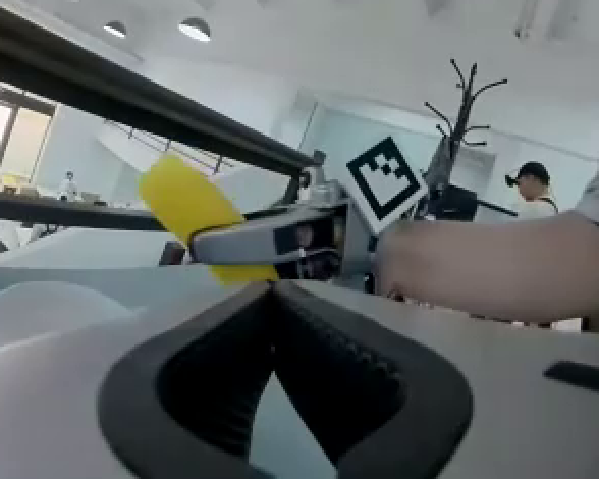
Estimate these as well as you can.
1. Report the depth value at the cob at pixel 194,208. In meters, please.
0.222 m
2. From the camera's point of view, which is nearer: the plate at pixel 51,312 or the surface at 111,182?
the plate at pixel 51,312
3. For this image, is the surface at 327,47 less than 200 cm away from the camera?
no
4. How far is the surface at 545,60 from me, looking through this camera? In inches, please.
112.6 in
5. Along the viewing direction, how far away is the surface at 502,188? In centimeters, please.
469.0 cm
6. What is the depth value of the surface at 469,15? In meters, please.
2.974 m
